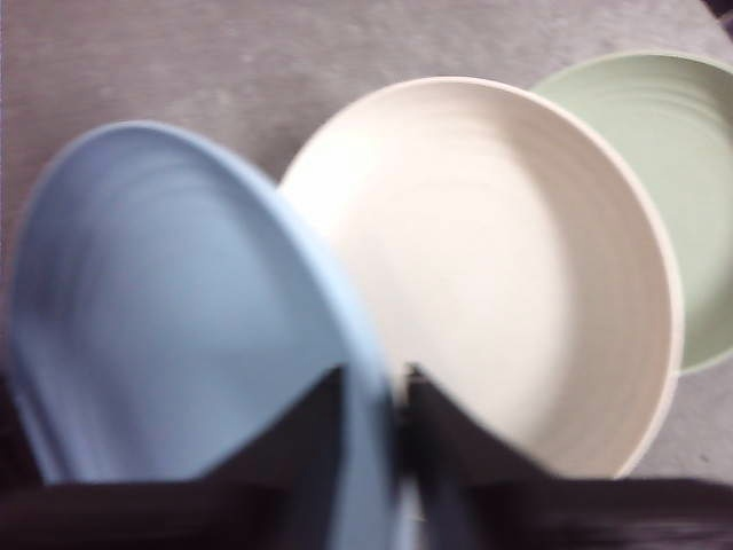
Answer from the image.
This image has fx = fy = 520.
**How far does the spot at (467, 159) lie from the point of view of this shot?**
24.1 centimetres.

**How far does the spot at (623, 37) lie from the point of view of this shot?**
61.7 centimetres.

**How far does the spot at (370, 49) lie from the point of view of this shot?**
44.6 centimetres.

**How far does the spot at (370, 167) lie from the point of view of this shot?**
26.3 centimetres.

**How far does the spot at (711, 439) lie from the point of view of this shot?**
41.4 centimetres.

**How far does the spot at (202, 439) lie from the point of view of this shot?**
18.4 centimetres.

